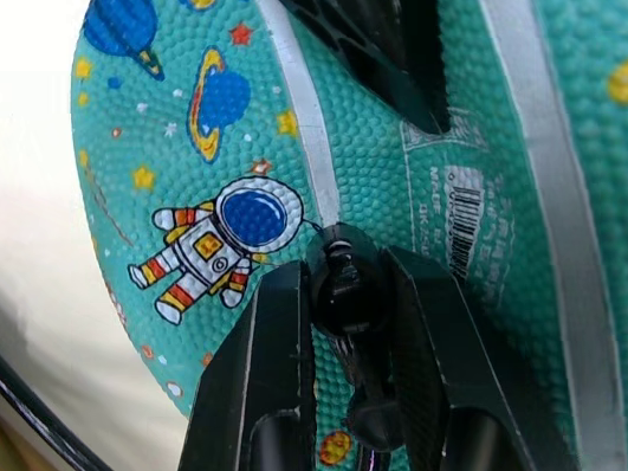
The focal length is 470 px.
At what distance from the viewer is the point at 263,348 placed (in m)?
0.069

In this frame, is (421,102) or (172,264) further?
(172,264)

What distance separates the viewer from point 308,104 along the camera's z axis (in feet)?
0.319

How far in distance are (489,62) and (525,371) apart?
0.144 feet

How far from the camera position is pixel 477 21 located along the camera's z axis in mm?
68

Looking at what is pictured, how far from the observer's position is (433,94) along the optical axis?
7.7 centimetres

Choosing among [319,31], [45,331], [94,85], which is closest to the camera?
[319,31]

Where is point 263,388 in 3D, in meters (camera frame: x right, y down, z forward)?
(-0.007, 0.021, 0.063)

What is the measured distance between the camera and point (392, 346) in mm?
93

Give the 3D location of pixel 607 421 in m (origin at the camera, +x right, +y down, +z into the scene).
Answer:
(0.043, 0.028, 0.070)

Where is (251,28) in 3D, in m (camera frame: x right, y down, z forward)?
(-0.013, -0.041, 0.093)

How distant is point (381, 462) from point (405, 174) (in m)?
0.062

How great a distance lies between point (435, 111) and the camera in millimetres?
79

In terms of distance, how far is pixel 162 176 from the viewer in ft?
0.343

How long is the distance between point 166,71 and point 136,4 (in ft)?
0.046

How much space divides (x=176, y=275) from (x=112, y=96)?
43mm

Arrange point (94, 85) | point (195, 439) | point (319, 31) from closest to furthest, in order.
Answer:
1. point (195, 439)
2. point (319, 31)
3. point (94, 85)

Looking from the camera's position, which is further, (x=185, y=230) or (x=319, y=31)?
(x=185, y=230)

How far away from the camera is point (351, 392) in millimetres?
105

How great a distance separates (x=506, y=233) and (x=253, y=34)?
0.201ft

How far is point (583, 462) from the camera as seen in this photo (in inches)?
2.85

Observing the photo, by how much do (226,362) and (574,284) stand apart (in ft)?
0.167
